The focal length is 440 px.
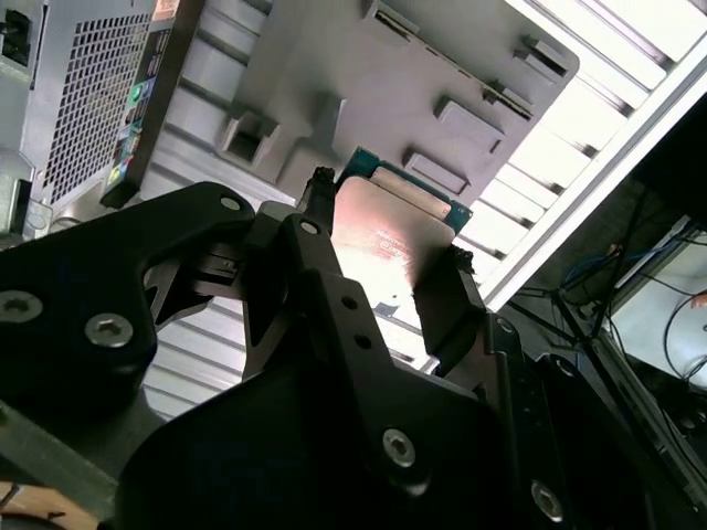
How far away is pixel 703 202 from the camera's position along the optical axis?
1022 mm

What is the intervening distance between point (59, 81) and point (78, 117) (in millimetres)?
40

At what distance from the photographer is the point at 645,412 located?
1039mm

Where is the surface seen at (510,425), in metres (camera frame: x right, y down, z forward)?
(0.028, 0.029, 0.078)

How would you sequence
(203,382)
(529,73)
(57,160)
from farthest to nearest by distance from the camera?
(203,382), (529,73), (57,160)

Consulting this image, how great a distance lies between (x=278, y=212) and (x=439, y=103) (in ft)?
0.865

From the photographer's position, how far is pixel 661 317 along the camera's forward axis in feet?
4.451

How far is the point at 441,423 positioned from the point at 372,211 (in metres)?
0.078

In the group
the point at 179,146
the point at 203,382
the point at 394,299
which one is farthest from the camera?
the point at 203,382

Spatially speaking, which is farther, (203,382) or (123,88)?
(203,382)

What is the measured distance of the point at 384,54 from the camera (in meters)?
0.324

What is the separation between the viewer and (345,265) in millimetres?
149

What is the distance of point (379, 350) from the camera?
78mm

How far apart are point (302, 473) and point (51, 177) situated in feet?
0.837

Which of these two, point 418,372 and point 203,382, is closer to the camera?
point 418,372

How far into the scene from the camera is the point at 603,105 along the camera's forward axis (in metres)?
0.347

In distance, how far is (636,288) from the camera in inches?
51.12

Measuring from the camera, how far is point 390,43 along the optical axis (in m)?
0.320

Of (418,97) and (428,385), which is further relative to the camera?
(418,97)

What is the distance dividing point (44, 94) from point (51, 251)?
16.9 cm

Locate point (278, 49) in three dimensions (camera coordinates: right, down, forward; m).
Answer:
(-0.054, -0.159, 0.324)

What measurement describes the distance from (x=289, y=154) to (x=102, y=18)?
0.111 meters

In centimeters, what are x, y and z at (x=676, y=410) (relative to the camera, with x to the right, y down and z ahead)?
(127.5, 57.8, 169.9)
